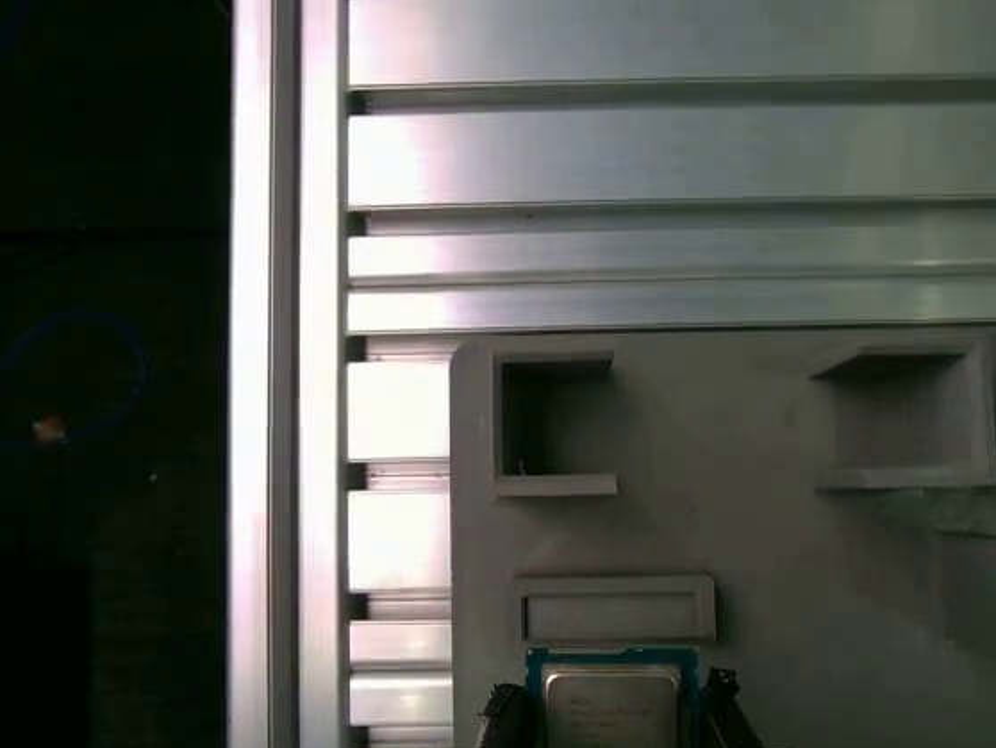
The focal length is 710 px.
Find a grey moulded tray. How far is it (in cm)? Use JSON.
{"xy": [914, 422], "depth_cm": 20.0}
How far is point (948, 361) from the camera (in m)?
0.183
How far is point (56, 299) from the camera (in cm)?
110.3
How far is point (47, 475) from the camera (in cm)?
108.2
